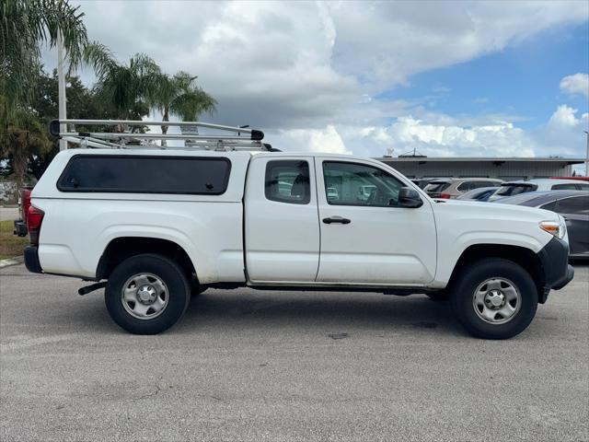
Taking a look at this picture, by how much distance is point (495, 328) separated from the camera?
512 cm

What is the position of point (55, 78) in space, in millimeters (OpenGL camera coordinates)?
(-17608, 10483, -36438)

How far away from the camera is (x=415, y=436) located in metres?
3.21

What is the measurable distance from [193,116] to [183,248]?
17841mm

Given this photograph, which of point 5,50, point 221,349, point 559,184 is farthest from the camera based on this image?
point 559,184

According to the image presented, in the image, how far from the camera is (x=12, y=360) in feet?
14.9

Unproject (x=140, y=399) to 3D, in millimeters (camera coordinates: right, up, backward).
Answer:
(-1168, -1350, -3746)

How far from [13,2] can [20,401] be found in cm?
788

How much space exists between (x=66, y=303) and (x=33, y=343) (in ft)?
5.35

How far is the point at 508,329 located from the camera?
16.8 feet

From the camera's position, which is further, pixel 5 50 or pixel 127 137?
pixel 5 50

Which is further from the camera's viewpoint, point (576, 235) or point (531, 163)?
point (531, 163)

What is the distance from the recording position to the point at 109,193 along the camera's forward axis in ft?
16.8

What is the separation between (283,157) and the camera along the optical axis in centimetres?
532

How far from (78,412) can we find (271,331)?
2314mm

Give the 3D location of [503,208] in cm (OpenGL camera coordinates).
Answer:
(218, 13, -514)

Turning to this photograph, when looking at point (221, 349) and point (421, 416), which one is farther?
point (221, 349)

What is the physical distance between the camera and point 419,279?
5.12 m

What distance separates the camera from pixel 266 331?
17.7ft

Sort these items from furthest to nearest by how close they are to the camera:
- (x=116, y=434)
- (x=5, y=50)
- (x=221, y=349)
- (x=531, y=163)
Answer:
(x=531, y=163) > (x=5, y=50) > (x=221, y=349) > (x=116, y=434)

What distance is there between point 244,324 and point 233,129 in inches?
87.2

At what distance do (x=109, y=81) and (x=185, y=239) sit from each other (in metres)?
12.5

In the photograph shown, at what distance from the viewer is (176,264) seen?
5.22 metres
